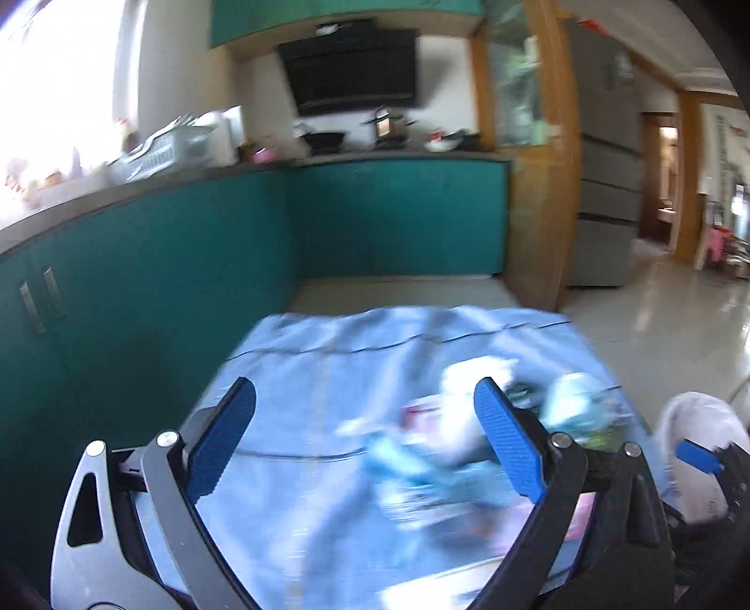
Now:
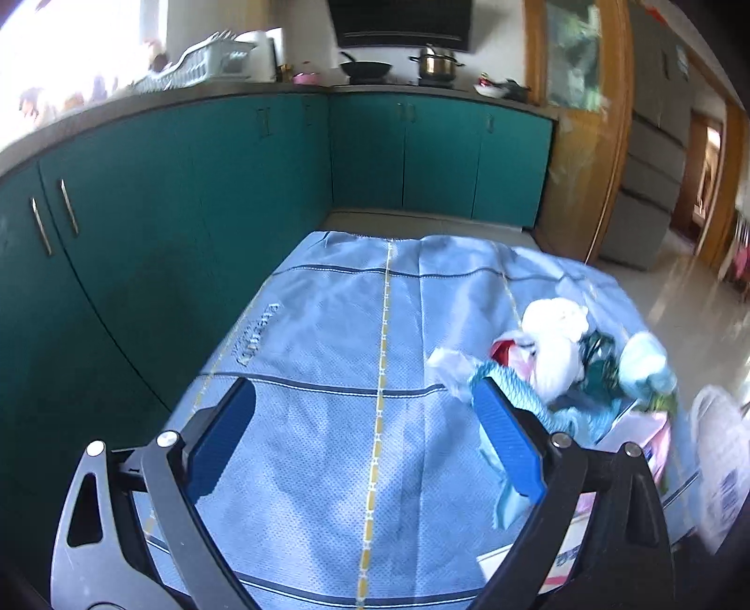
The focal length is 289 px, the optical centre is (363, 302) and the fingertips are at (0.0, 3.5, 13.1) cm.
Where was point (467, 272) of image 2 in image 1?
[399, 342]
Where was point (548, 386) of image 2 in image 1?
[450, 445]
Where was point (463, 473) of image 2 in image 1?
[380, 521]
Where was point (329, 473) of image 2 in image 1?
[268, 521]
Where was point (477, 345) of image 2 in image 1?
[396, 411]
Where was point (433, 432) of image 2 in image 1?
[355, 489]
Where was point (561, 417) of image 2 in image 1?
[463, 473]
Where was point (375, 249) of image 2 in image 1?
[317, 330]
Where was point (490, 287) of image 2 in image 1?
[420, 353]
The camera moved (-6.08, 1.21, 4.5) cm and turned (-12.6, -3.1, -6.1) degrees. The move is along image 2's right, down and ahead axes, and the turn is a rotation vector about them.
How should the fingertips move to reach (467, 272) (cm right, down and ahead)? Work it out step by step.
In image 1: (399, 342)
Lens distortion: too large to triangulate
Depth by eye ≈ 34.4 cm
Right of the camera ≈ 13.0 cm
Down from the camera ≈ -3.7 cm
Offset = (right, down, depth) - fingertips = (13.0, -3.7, 34.4) - (0.0, 3.5, 13.1) = (13.0, -7.2, 21.3) cm
Between the fingers? no
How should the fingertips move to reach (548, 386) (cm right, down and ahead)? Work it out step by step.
In image 1: (450, 445)
Lens distortion: too large to triangulate
Depth by eye ≈ 16.7 cm
Right of the camera ≈ 13.1 cm
Down from the camera ≈ 5.9 cm
Offset = (right, down, depth) - fingertips = (13.1, 5.9, 16.7) - (0.0, 3.5, 13.1) = (13.1, 2.4, 3.6) cm
Between the fingers? no
